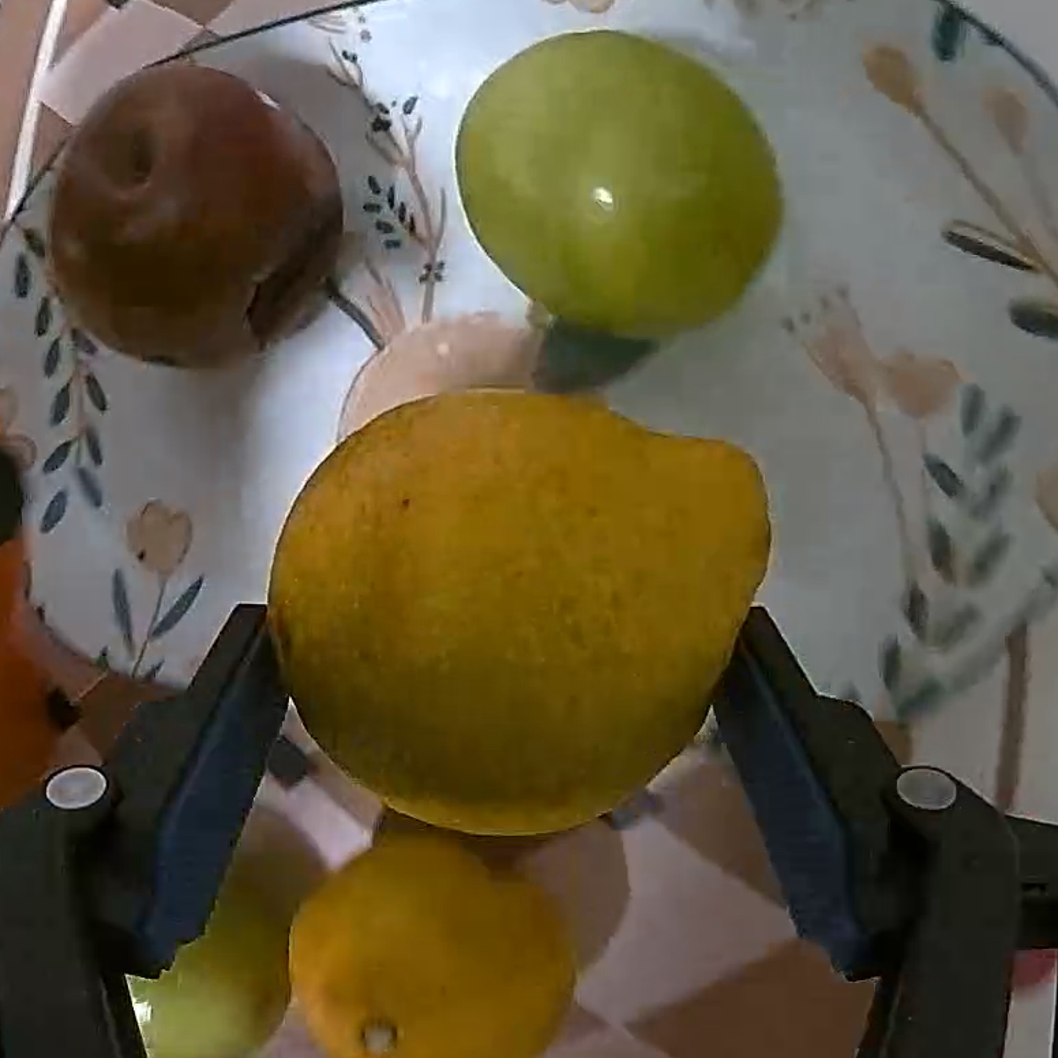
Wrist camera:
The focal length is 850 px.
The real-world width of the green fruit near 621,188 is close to 58 millimetres.
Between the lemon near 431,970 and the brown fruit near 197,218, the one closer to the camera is the lemon.
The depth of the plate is 150 millimetres.
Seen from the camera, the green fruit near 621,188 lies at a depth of 130 millimetres.
